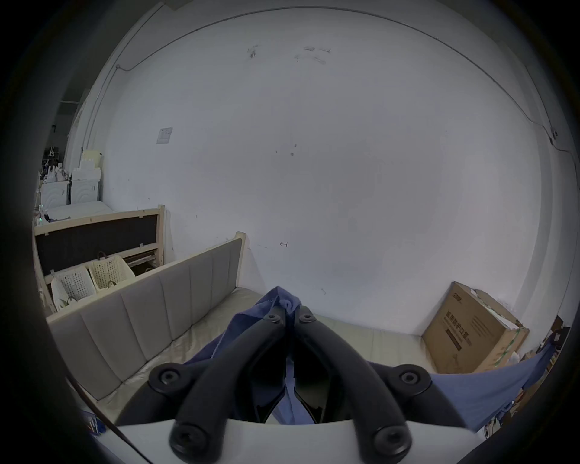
Q: the camera and the surface at (290, 236) less than 0.6 metres apart? Answer yes or no.
A: no
Q: Please tell me the depth of the surface at (278, 196) as seen from the camera.
A: 1.02 metres
Q: Estimate the camera's range to the surface at (337, 286).
A: 1.03 metres
Q: Say the depth of the surface at (255, 166).
A: 1.02 metres
